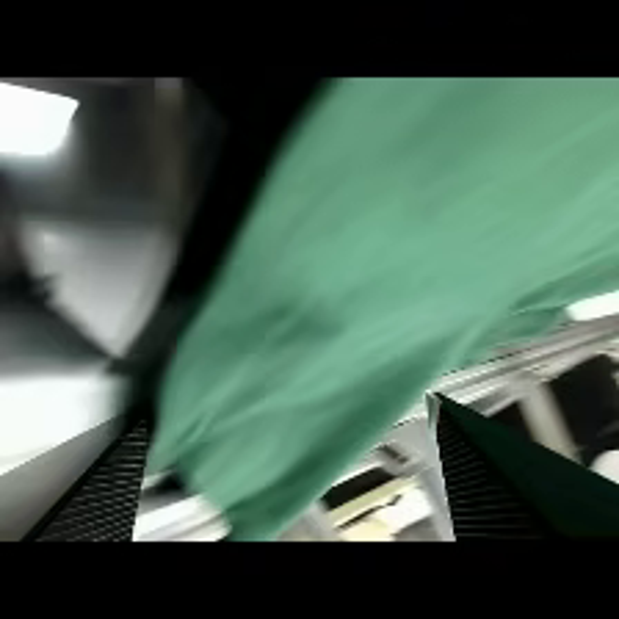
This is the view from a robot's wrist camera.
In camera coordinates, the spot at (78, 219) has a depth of 4.3 inches.
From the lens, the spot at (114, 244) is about 4.7 inches away.
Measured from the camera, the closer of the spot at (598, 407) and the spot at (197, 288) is the spot at (197, 288).
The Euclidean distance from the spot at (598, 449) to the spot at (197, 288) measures 23.4 inches.
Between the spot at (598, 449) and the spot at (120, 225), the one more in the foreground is the spot at (120, 225).
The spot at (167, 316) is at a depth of 5.9 inches.
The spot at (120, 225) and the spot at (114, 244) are 0.2 inches apart.
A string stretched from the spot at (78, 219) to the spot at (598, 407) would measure 24.7 inches.
